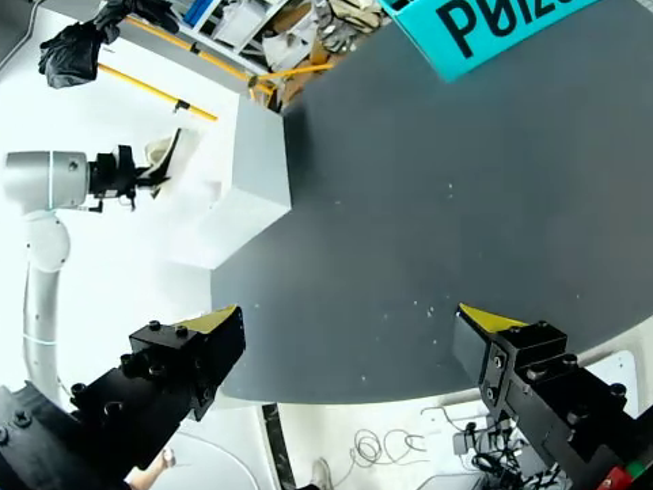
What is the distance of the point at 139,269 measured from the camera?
4.471ft

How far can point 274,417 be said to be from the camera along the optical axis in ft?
5.533

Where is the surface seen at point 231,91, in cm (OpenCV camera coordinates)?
(-82.1, -124.3, 204.9)

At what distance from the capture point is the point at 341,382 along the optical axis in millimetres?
409

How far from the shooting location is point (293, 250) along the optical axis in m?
0.543

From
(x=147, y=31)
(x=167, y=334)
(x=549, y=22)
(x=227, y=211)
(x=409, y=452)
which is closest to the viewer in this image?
(x=167, y=334)

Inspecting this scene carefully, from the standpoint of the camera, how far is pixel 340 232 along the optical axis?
468mm

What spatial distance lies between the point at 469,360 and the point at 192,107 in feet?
5.538

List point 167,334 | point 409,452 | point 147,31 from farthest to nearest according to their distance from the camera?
point 147,31, point 409,452, point 167,334

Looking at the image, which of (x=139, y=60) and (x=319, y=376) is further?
(x=139, y=60)

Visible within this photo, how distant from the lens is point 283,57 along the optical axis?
2.142m

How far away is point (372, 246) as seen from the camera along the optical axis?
0.415m

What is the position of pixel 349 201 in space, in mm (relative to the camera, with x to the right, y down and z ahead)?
(37, -71, 465)

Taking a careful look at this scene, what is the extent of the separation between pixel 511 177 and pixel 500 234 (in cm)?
7.1

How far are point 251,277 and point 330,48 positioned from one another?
5.509 feet

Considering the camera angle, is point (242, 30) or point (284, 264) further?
point (242, 30)

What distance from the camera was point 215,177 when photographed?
84.6 centimetres

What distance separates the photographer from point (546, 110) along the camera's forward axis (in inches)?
9.82

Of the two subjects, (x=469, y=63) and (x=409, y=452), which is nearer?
(x=469, y=63)

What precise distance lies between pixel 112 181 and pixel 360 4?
175.6 centimetres

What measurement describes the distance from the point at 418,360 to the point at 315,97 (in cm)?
58.2

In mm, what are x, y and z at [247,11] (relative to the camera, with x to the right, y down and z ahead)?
(-641, -1696, 1548)

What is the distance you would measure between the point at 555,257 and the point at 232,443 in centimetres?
207.8
